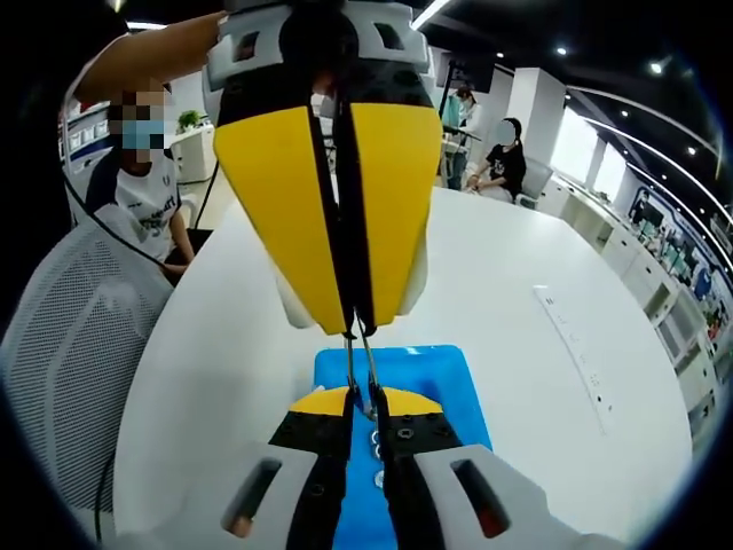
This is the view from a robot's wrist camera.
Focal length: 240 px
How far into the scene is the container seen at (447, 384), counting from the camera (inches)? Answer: 7.7in.
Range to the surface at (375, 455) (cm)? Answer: 15.8cm.
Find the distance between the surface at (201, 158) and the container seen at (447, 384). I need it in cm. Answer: 346.1cm.
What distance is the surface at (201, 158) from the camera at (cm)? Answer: 226.6cm.
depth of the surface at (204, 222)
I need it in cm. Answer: 170.5cm.
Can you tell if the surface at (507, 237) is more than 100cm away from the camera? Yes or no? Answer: No.
